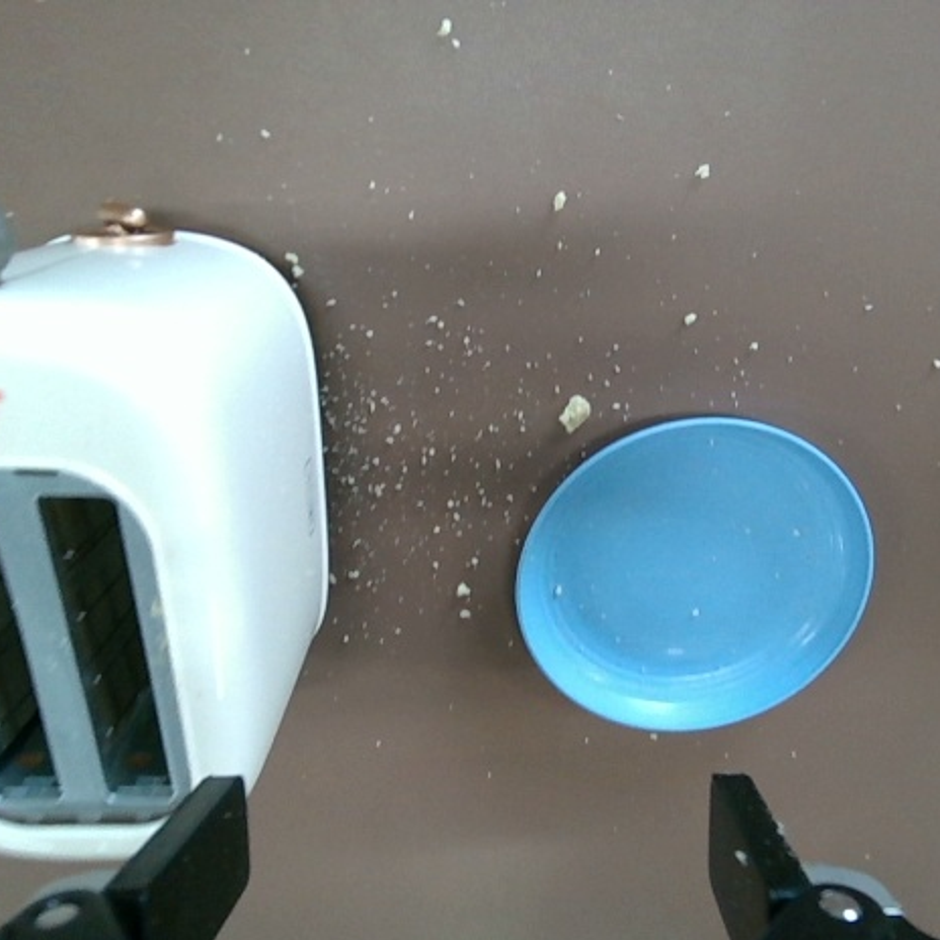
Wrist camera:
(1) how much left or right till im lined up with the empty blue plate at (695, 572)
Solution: Looks like 10.3 centimetres right.
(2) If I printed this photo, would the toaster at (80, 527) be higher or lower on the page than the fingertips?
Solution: In the photo, the toaster at (80, 527) appears higher than the fingertips.
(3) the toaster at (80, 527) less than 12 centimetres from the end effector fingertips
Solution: no
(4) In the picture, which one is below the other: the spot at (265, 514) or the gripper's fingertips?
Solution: In the picture, the gripper's fingertips are below the spot at (265, 514).
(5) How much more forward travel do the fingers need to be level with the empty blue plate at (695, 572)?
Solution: I'd say 28.6 centimetres.
